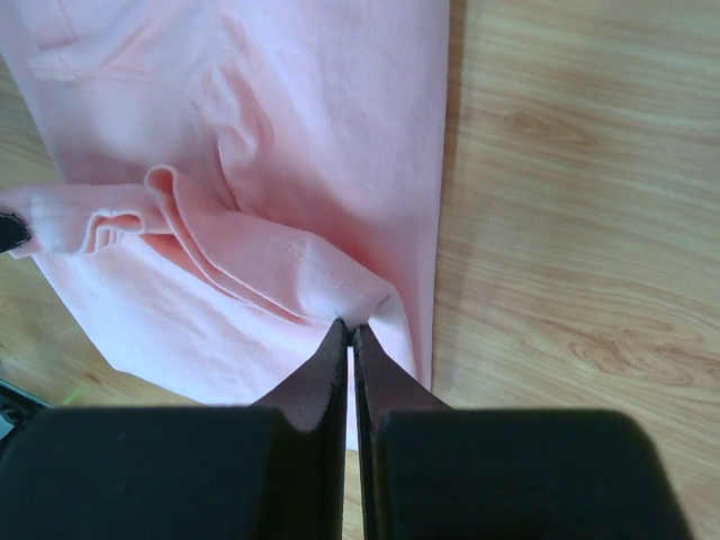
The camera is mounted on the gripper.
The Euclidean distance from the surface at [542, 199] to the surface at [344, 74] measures 8.1 centimetres.
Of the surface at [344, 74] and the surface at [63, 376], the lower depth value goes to the surface at [344, 74].
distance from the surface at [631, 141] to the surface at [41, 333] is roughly 46.6 centimetres
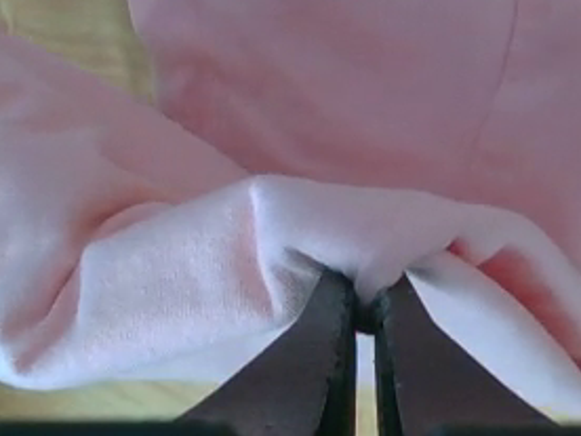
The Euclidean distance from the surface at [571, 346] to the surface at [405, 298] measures 9.6 centimetres.
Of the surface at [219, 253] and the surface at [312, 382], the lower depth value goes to the surface at [312, 382].
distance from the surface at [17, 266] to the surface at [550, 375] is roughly 11.7 centimetres
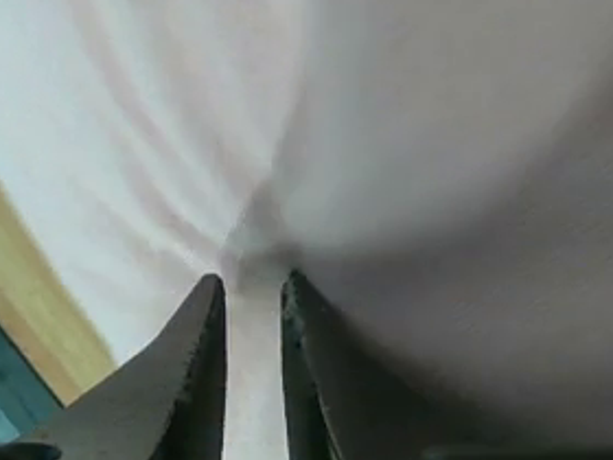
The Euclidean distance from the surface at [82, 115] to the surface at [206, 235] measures 4.6 centimetres.
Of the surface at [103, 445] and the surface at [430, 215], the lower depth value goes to the surface at [103, 445].
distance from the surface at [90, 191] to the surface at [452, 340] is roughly 12.5 centimetres
